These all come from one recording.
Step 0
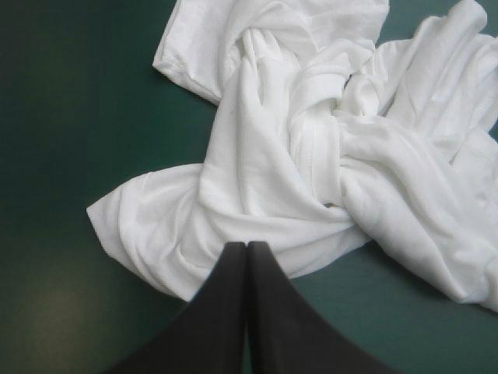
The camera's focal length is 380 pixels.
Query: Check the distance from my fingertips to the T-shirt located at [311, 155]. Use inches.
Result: 5.1 inches
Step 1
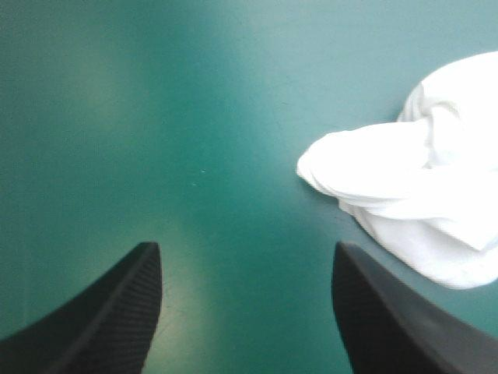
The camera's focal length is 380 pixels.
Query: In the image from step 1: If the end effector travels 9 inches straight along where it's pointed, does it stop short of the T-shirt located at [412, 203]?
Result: no
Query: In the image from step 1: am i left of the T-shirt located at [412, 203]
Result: yes
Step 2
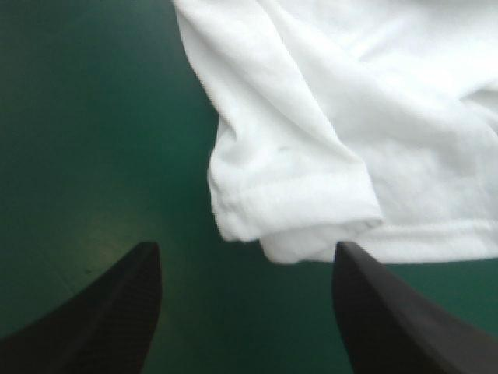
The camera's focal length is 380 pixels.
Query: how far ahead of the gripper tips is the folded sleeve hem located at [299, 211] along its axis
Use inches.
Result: 1.5 inches
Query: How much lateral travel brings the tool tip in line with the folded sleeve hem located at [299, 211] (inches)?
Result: right 0.8 inches
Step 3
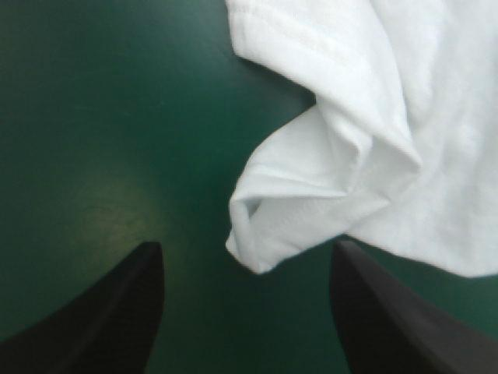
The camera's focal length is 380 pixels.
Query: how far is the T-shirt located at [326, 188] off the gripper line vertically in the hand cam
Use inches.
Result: up 0.4 inches
